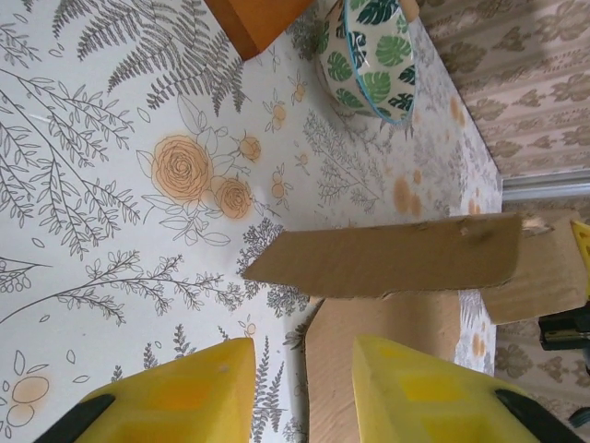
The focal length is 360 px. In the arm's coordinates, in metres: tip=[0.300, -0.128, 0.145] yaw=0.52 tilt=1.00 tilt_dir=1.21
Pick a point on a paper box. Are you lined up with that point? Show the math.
Paper box: pixel (527, 276)
Spot straight below the gripper: (104, 314)
Error right in the picture: about 0.171 m
Error up in the picture: about 0.014 m
Picture right, in the arm's axes = (cos(yaw), sin(yaw)) = (cos(0.52), sin(0.52)) = (0.868, 0.497)
Picture up, in the arm's axes = (-sin(yaw), cos(yaw)) = (-0.497, 0.868)
Move = error right * picture right + error up * picture up = 0.171 * (0.868, 0.497) + 0.014 * (-0.497, 0.868) = (0.141, 0.097) m
Goal = tip + move = (0.300, -0.128) + (0.141, 0.097) = (0.441, -0.031) m
Length of the move = sqrt(0.141^2 + 0.097^2) = 0.171 m
Lined up (within 0.02 m)? 0.171 >= 0.02, so no
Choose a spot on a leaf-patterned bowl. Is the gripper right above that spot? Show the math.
Leaf-patterned bowl: pixel (365, 54)
Spot straight below the gripper: (104, 314)
Error right in the picture: about 0.217 m
Error up in the picture: about 0.225 m
Picture right, in the arm's axes = (cos(yaw), sin(yaw)) = (cos(0.52), sin(0.52)) = (0.868, 0.497)
Picture up, in the arm's axes = (-sin(yaw), cos(yaw)) = (-0.497, 0.868)
Move = error right * picture right + error up * picture up = 0.217 * (0.868, 0.497) + 0.225 * (-0.497, 0.868) = (0.077, 0.303) m
Goal = tip + move = (0.300, -0.128) + (0.077, 0.303) = (0.377, 0.175) m
Length of the move = sqrt(0.077^2 + 0.303^2) = 0.313 m
Lined up (within 0.02 m)? 0.313 >= 0.02, so no
